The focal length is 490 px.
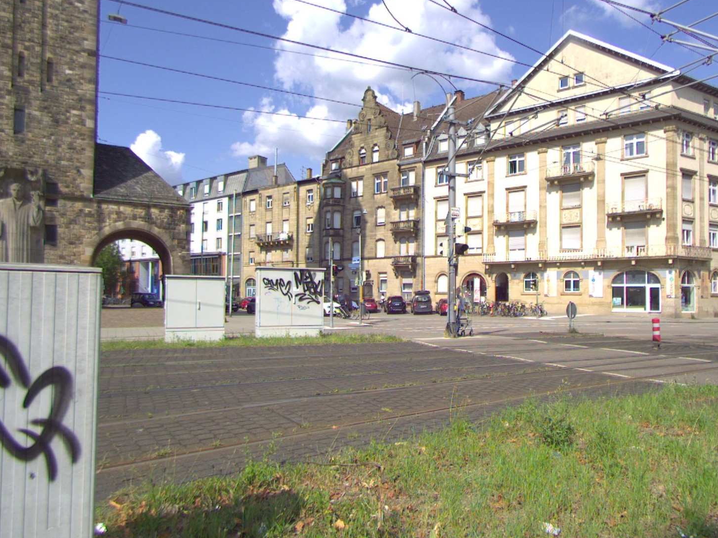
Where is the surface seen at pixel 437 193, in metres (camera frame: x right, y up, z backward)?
(8.24, 7.58, -50.83)

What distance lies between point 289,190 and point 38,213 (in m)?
38.1

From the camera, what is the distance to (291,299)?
1486 centimetres

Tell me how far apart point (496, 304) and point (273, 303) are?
29593mm

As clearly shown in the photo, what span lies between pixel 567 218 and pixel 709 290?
12.9 metres

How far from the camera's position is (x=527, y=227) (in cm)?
4474

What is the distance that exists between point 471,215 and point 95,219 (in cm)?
3277

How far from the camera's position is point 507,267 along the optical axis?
4574 cm

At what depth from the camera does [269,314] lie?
48.0 feet

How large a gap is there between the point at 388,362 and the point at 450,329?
6.83m

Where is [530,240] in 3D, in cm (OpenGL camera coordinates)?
(1588, 256, -4451)

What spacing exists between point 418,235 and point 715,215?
26955 millimetres

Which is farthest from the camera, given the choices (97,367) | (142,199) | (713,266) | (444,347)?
(713,266)

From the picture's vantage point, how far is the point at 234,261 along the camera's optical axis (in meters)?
72.0

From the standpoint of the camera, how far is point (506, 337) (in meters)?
14.9

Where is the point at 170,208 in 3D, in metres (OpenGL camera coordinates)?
(-11.66, 3.60, -31.15)

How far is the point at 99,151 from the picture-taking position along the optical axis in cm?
3196

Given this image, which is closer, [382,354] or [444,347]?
[382,354]

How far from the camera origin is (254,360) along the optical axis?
32.5ft

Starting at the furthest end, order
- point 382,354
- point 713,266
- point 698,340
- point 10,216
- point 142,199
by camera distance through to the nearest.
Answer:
1. point 713,266
2. point 142,199
3. point 10,216
4. point 698,340
5. point 382,354

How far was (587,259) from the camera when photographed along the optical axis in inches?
1624

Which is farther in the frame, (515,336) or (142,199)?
(142,199)

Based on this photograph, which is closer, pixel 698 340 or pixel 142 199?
pixel 698 340
